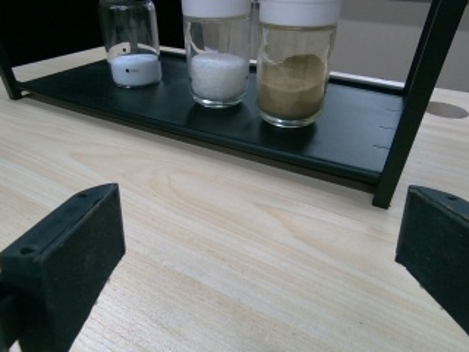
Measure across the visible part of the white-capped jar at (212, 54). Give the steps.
Actual size ≈ 5.6 cm
Edges: (186, 54), (248, 54)
Size in the image = 248 - 186 = 62 px
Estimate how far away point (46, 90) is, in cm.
33.4
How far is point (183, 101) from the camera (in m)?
0.325
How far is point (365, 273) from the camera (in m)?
0.162
